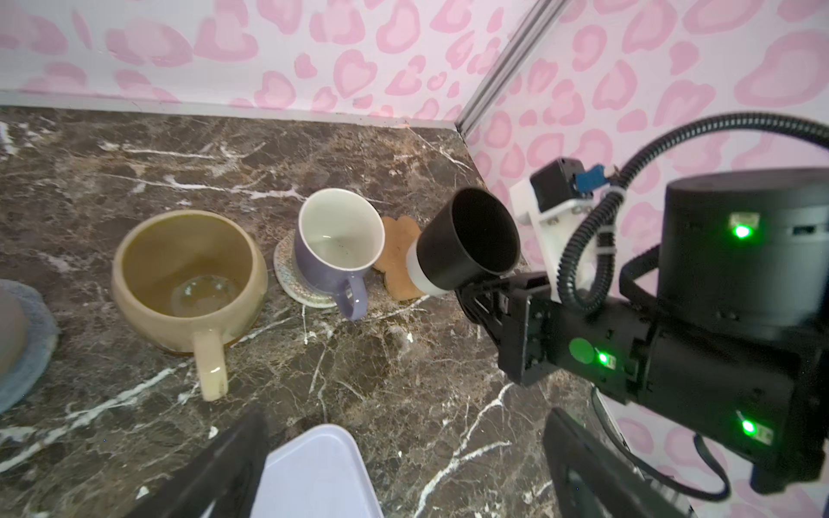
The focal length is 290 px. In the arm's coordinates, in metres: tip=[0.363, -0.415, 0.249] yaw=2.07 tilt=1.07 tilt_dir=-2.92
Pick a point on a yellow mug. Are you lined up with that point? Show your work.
Yellow mug: at (188, 265)
Going straight down, the gripper lands at: (291, 439)
Gap right in the picture ≈ -0.118 m
Gap up in the picture ≈ 0.132 m
Picture right, in the arm's axes = (cos(yaw), sin(yaw)) = (cos(2.07), sin(2.07)) = (-0.479, 0.878)
Picture up, in the arm's axes = (-sin(yaw), cos(yaw)) = (-0.878, -0.479)
Move = gap right × picture right + gap up × picture up = -0.118 × (-0.479, 0.878) + 0.132 × (-0.878, -0.479) = (-0.059, -0.167) m
New position = tip + move = (0.363, -0.415) + (-0.059, -0.167) = (0.304, -0.582) m
Distance to move = √((-0.059)² + (-0.167)²) = 0.177 m
Lined up (within 0.02 m)? 0.177 ≥ 0.02, so no
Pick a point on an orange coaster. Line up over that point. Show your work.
Orange coaster: at (401, 229)
Going straight down, the gripper lands at: (291, 439)
Gap right in the picture ≈ 0.111 m
Gap up in the picture ≈ 0.253 m
Picture right, in the arm's axes = (cos(yaw), sin(yaw)) = (cos(2.07), sin(2.07)) = (-0.479, 0.878)
Picture up, in the arm's axes = (-sin(yaw), cos(yaw)) = (-0.878, -0.479)
Move = gap right × picture right + gap up × picture up = 0.111 × (-0.479, 0.878) + 0.253 × (-0.878, -0.479) = (-0.275, -0.024) m
New position = tip + move = (0.363, -0.415) + (-0.275, -0.024) = (0.088, -0.439) m
Distance to move = √((-0.275)² + (-0.024)²) = 0.276 m
Already lined up (within 0.02 m)? 0.276 ≥ 0.02, so no
